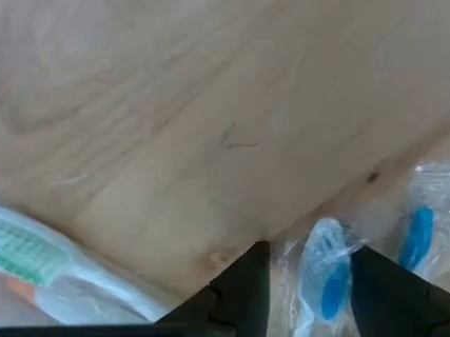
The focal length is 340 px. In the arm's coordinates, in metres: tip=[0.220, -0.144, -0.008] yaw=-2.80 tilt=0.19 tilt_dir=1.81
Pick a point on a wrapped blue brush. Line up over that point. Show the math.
Wrapped blue brush: pixel (327, 278)
Where the gripper would land: (306, 252)
Error right in the picture: about 0.007 m
Error up in the picture: about -0.006 m
Picture right, in the arm's axes = (cos(yaw), sin(yaw)) = (cos(-2.80), sin(-2.80)) = (-0.942, -0.335)
Picture up, in the arm's axes = (-sin(yaw), cos(yaw)) = (0.335, -0.942)
Move = error right * picture right + error up * picture up = 0.007 * (-0.942, -0.335) + (-0.006) * (0.335, -0.942) = (-0.009, 0.003) m
Goal = tip + move = (0.220, -0.144) + (-0.009, 0.003) = (0.211, -0.141) m
Distance to move = sqrt((-0.009)^2 + 0.003^2) = 0.009 m
Already lined up (within 0.02 m)? 0.009 < 0.02, so yes
